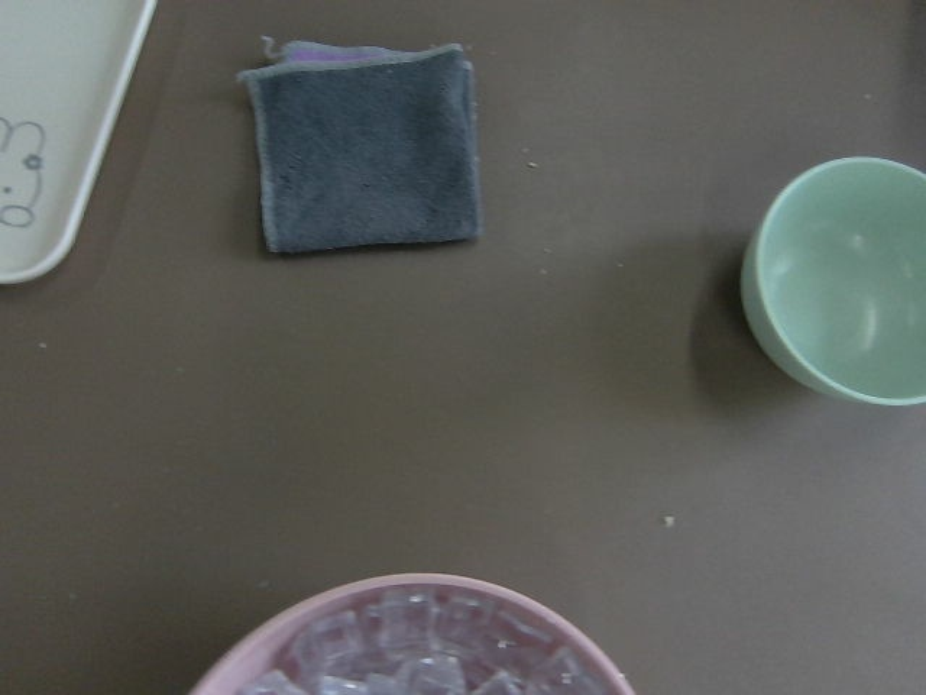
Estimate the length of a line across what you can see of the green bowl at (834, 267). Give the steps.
True span ≈ 12.4 cm
Edge pixels: (833, 161), (833, 394)
Span in pixels = 394 − 161 = 233 px
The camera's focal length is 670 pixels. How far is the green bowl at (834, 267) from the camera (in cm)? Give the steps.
Depth = focal length × true span ÷ span in pixels = 670 × 12.4 ÷ 233 = 35.7 cm
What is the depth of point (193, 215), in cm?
38.3
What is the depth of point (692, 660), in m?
0.352
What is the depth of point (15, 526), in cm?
34.1
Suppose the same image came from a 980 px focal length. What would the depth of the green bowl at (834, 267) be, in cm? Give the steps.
Depth = focal length × true span ÷ span in pixels = 980 × 12.4 ÷ 233 = 52.2 cm
